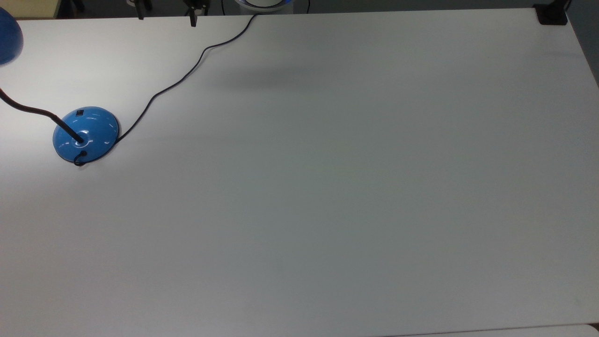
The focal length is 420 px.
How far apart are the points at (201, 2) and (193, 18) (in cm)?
4.2
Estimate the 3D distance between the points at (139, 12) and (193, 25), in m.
0.082
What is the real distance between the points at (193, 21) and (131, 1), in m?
0.094
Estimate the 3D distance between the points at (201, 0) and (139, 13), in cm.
11.0
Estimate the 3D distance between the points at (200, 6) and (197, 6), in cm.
0.4
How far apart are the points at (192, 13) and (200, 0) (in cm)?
3.4
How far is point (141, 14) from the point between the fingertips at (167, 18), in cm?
4.0
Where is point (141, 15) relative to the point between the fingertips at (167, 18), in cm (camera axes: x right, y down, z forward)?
-3.7, 0.1, -1.6
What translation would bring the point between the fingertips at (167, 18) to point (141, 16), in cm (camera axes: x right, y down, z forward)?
-3.7, 0.2, -1.5
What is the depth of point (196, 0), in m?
0.633
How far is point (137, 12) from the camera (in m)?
0.652
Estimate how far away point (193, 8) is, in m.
0.637
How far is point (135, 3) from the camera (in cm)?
63.7
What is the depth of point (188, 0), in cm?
62.4
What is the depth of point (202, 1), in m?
0.623
